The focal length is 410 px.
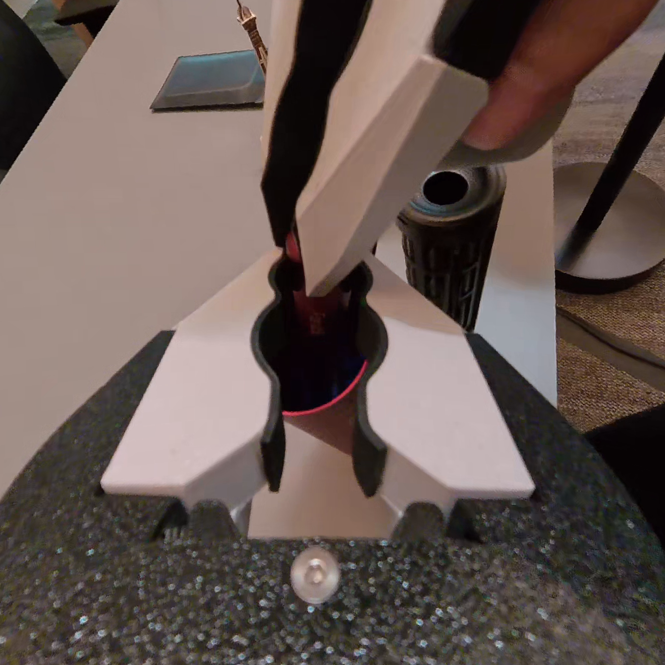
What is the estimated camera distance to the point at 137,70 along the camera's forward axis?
2.032 ft

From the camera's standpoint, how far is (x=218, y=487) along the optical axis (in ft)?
0.221

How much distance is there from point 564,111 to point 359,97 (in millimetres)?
54

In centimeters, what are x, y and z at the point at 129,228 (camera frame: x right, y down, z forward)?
(-25.5, -13.3, 48.9)

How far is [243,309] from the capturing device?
4.03 inches

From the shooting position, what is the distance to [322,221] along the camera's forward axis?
3.50 inches

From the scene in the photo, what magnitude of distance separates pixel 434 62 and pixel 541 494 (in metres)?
0.068

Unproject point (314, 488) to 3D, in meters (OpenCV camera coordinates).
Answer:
(-0.016, 0.121, 0.336)

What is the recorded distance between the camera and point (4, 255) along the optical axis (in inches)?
20.57

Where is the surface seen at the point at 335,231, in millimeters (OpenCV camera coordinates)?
(1, -23, 89)

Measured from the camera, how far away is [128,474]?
6.7 centimetres

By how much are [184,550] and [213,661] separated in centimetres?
1.3

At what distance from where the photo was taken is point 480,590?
0.172 ft

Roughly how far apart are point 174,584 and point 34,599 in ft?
0.061

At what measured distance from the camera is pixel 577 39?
2.59 inches

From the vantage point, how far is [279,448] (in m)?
0.078
